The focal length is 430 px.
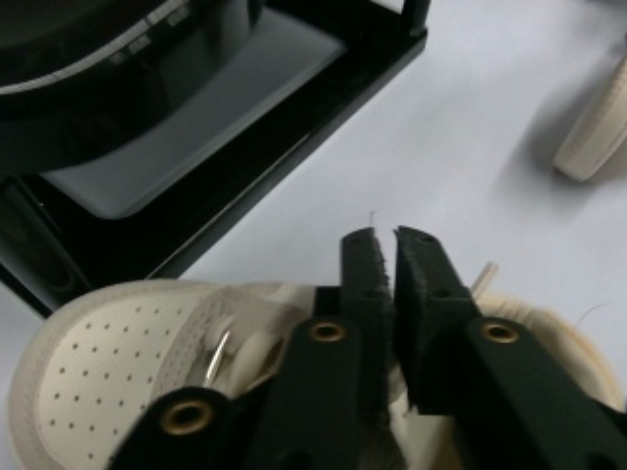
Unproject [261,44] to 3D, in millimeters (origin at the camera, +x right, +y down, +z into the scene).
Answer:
(-32, -121, 271)

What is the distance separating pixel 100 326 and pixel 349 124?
0.541 ft

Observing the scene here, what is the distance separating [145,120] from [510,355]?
3.62 inches

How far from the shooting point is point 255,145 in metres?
0.210

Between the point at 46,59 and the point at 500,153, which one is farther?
the point at 500,153

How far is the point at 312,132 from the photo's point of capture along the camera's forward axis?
0.714 feet

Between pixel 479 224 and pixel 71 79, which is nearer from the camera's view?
pixel 71 79

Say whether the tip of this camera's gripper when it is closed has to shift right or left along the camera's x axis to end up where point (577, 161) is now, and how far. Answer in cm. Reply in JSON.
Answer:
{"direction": "right", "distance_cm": 10.7}

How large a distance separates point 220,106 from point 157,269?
0.107 m

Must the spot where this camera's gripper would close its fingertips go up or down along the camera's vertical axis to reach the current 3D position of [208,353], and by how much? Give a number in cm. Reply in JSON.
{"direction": "down", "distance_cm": 2.5}

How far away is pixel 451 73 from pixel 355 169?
110 millimetres

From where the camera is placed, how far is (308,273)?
7.31 inches

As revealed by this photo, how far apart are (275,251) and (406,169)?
84 millimetres

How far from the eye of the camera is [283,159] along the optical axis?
206 mm

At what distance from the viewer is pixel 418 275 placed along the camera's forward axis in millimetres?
86

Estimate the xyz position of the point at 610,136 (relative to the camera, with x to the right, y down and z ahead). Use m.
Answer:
(0.131, -0.044, 0.176)

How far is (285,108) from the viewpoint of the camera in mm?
225

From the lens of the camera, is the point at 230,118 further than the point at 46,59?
Yes

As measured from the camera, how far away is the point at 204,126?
22.9 centimetres

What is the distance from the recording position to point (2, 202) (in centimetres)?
11.0

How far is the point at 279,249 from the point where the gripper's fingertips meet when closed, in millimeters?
86

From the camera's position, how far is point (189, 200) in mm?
190

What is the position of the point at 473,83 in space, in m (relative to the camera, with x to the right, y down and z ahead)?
(0.103, -0.098, 0.265)

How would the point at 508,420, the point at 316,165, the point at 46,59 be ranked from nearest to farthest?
the point at 508,420 < the point at 46,59 < the point at 316,165

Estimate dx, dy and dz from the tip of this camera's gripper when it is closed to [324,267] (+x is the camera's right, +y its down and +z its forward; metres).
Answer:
(-0.014, 0.007, 0.075)

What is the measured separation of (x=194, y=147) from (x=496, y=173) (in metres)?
0.159

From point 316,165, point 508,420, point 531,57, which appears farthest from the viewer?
point 531,57
